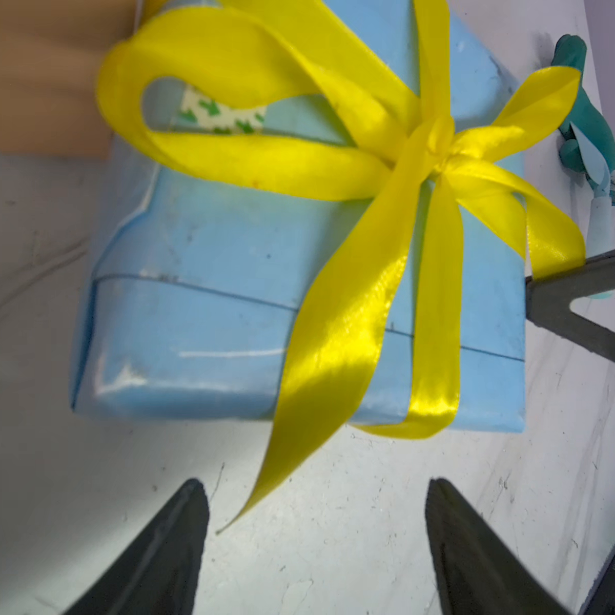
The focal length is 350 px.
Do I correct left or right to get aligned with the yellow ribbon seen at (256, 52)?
Looks like left.
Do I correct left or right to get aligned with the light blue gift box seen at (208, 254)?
Looks like left.
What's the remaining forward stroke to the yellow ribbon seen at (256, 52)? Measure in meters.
0.031m ahead.
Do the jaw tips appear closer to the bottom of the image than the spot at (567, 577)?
No.
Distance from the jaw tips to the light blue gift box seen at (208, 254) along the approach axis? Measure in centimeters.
I'd say 0.7cm.
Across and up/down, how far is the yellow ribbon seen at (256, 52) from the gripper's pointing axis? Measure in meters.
It's 0.015m to the left and 0.100m up.
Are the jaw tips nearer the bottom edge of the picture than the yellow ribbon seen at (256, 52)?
Yes.
